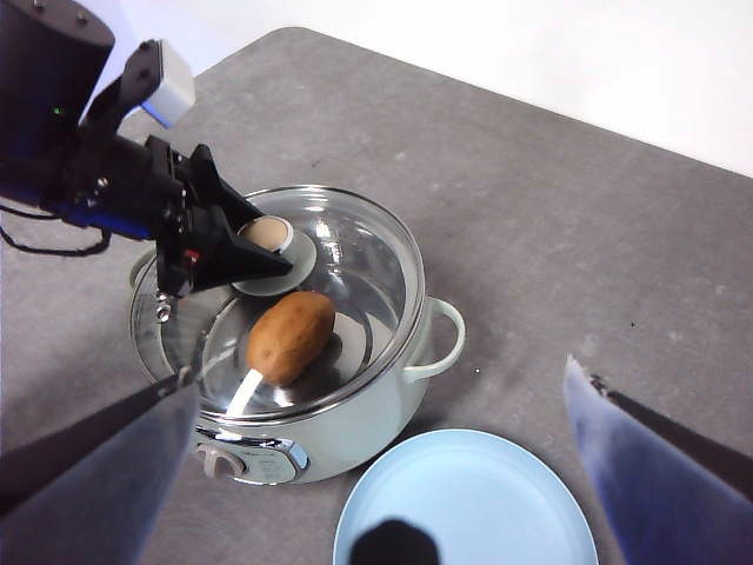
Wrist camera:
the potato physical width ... 2.4 inches
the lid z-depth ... 20.1 inches
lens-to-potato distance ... 17.8 inches
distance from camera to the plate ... 17.6 inches
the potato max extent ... 3.4 inches
